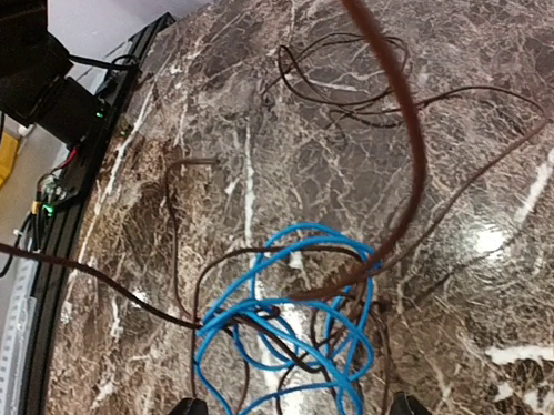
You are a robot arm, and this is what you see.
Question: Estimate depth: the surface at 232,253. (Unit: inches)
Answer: 7.9 in

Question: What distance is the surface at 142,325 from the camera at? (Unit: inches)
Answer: 8.4 in

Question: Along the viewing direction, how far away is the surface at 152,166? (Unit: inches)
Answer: 11.4 in

